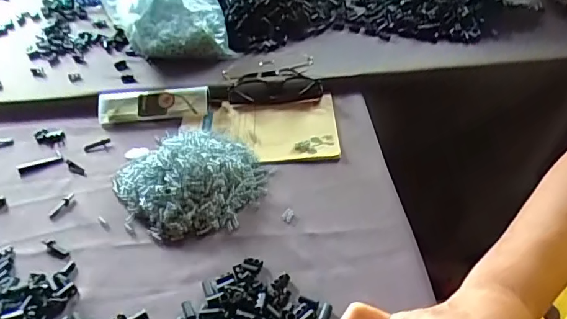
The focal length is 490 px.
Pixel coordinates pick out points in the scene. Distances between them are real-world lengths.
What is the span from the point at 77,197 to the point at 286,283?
28.5 centimetres

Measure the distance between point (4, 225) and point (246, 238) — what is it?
282mm

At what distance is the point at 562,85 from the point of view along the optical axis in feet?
2.385

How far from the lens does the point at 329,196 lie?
54.8cm

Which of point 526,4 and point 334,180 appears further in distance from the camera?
point 526,4

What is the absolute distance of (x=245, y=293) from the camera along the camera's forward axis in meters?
0.448

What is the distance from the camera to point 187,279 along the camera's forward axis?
0.484 metres

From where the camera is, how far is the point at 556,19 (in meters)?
0.836

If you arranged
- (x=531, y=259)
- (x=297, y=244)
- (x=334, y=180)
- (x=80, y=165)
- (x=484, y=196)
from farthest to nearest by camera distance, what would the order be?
(x=484, y=196)
(x=80, y=165)
(x=334, y=180)
(x=297, y=244)
(x=531, y=259)

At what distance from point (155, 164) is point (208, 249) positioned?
0.412 ft

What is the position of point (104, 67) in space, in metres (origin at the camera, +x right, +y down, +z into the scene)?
(-0.292, -0.149, 0.800)

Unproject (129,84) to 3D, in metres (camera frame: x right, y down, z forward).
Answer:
(-0.232, -0.114, 0.740)

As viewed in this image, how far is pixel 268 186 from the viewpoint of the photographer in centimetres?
57.1

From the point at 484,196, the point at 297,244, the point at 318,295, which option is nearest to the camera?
the point at 318,295

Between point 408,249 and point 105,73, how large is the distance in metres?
0.541

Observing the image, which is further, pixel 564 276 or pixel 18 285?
pixel 18 285

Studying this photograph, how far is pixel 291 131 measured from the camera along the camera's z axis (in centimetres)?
64.5

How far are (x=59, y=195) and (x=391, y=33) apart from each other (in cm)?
55.3

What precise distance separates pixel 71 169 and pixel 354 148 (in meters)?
0.359

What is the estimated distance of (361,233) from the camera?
0.508 meters

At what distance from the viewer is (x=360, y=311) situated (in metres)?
0.319

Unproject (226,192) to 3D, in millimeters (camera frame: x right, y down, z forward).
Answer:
(-64, 37, 550)

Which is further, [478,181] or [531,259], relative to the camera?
[478,181]
